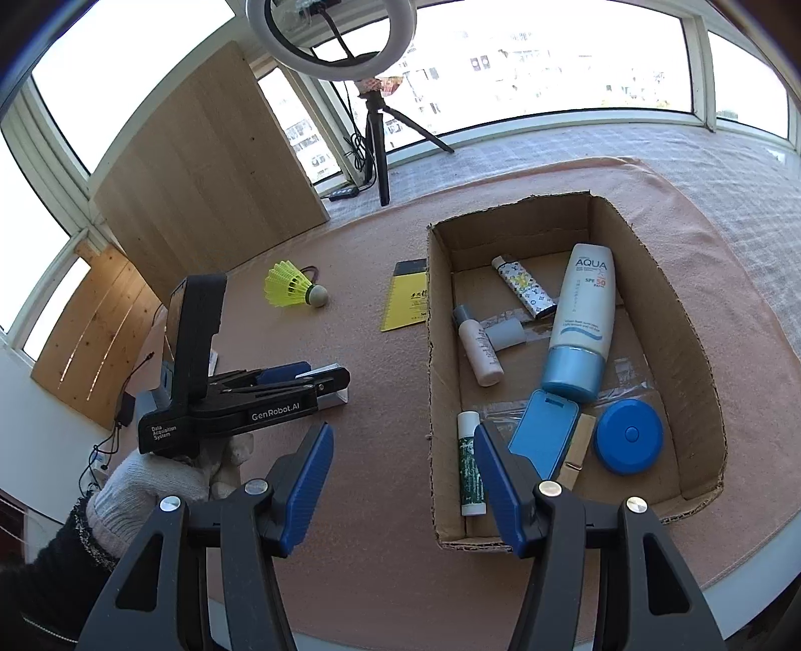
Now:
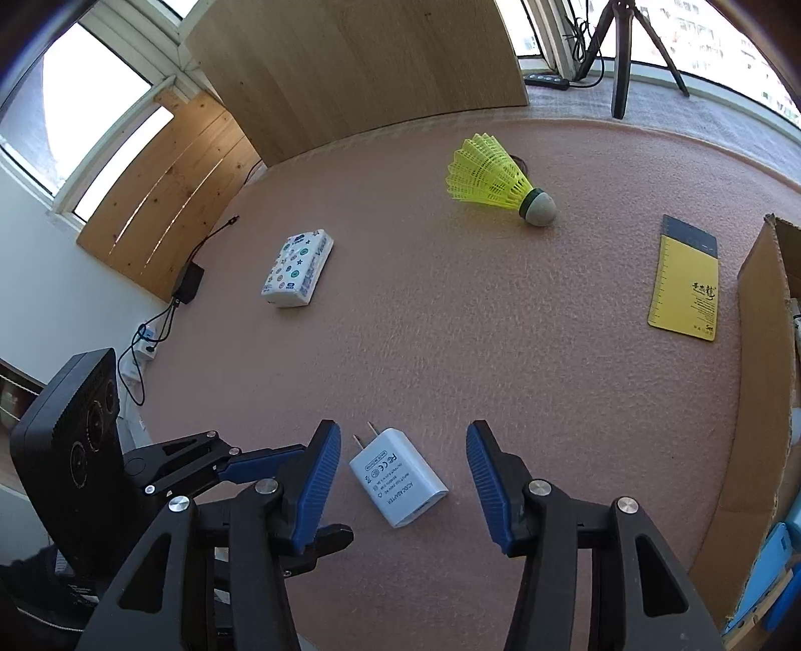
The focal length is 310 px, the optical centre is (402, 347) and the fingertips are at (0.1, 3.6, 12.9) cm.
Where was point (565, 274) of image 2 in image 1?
[333, 327]
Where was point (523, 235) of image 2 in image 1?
[313, 314]
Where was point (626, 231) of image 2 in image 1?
[370, 286]
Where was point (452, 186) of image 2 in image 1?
[271, 300]
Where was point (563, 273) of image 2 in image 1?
[332, 327]
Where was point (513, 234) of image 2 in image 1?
[308, 315]
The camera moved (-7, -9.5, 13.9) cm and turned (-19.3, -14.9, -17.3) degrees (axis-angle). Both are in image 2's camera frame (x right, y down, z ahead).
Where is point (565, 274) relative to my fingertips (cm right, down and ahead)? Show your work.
In image 1: (333, 327)
Lens distortion: too large to triangulate
Estimated depth ≈ 17.7 cm
Right of the camera ≈ 10.6 cm
Down from the camera ≈ -4.8 cm
From the fingertips = (right, down, depth) − fingertips = (10.6, -4.8, 17.7) − (0.1, 3.6, 12.9) = (10.5, -8.4, 4.8) cm
Would the fingertips close on that exact spot? no
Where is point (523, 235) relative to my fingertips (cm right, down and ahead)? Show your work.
In image 1: (313, 314)
Lens distortion: too large to triangulate
Estimated depth ≈ 20.3 cm
Right of the camera ≈ 8.8 cm
Down from the camera ≈ -8.2 cm
From the fingertips = (right, down, depth) − fingertips = (8.8, -8.2, 20.3) − (0.1, 3.6, 12.9) = (8.7, -11.8, 7.4) cm
Would the fingertips close on that exact spot? no
